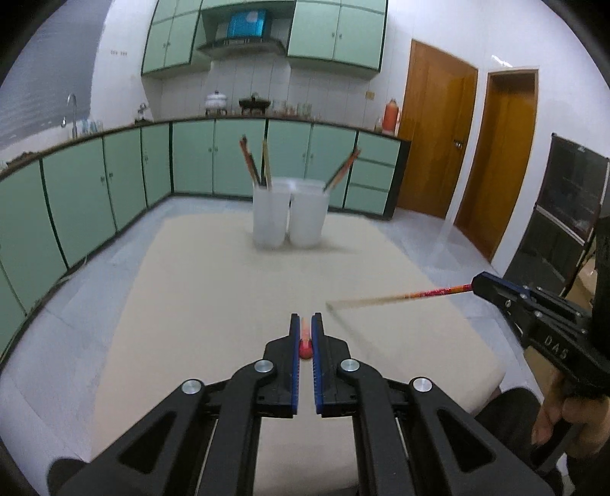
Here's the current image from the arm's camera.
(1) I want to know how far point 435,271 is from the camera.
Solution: It's about 1462 mm away.
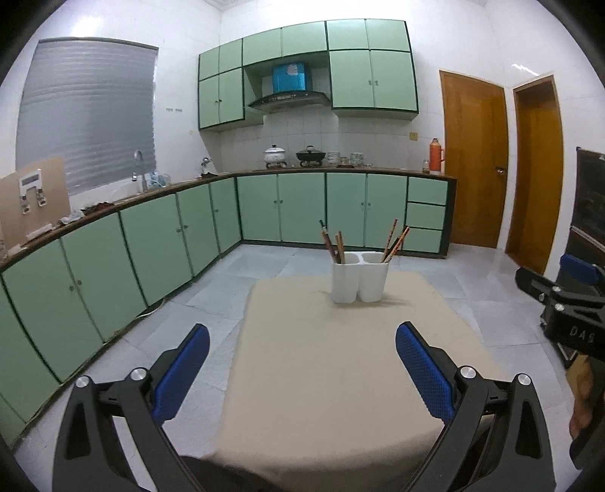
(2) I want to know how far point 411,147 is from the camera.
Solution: It's about 2092 mm away.
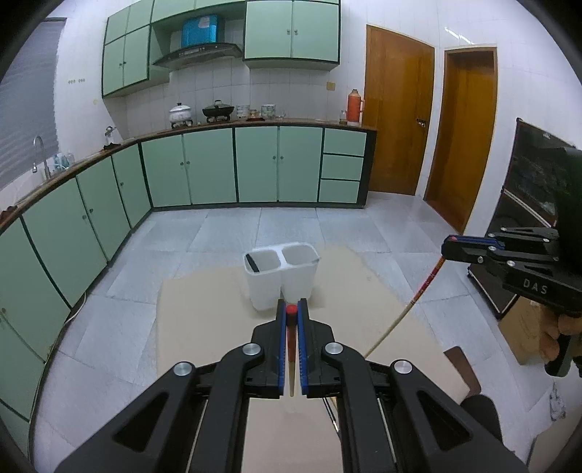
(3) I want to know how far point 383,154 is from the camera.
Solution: It's about 2254 mm away.
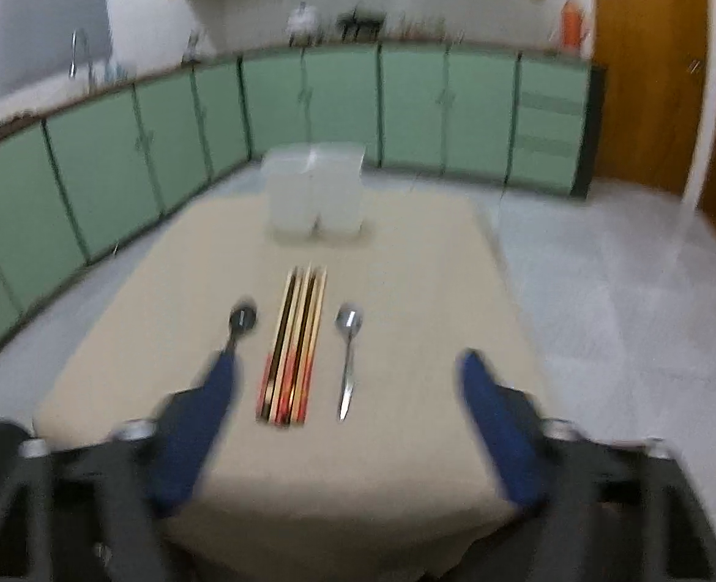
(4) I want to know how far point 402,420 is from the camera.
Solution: It's about 332 mm away.
